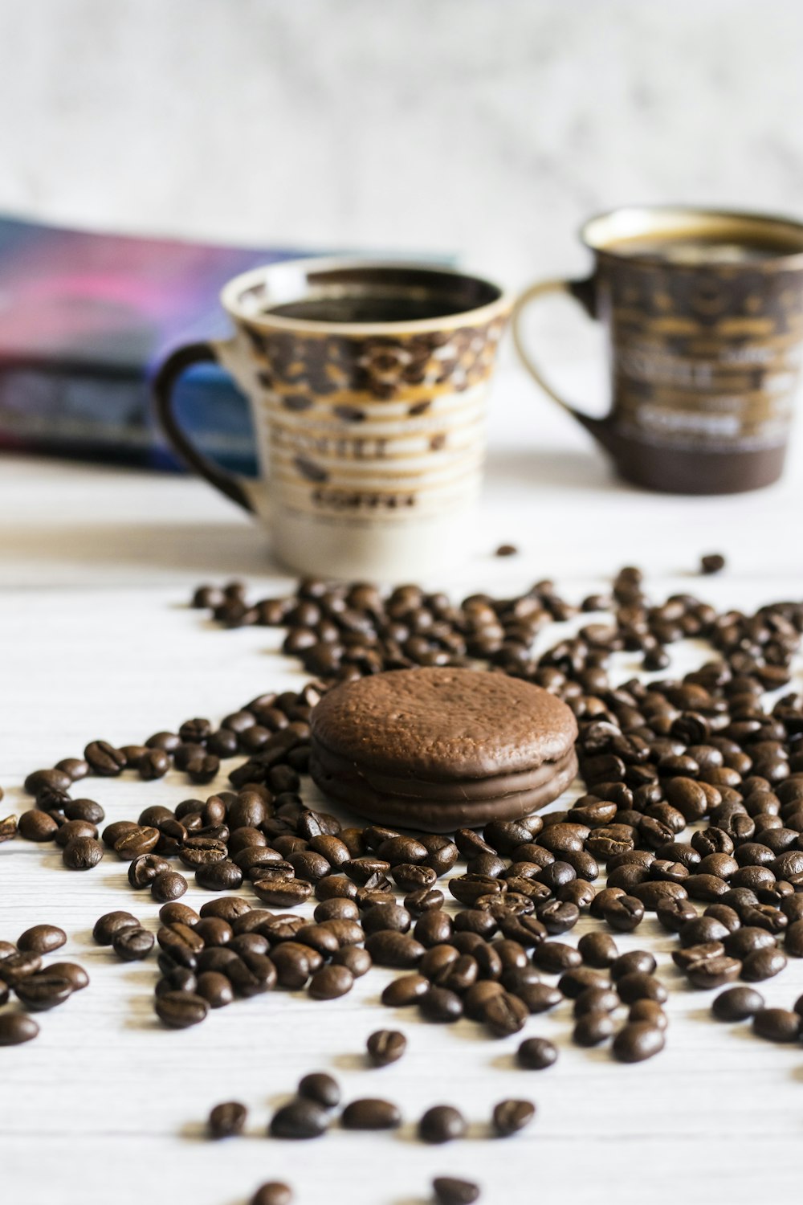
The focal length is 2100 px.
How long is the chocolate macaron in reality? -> Estimated 5.9 centimeters.
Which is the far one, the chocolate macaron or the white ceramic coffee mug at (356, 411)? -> I'd go with the white ceramic coffee mug.
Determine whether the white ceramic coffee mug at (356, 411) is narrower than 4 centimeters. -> No.
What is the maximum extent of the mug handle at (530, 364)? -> Roughly 5.4 centimeters.
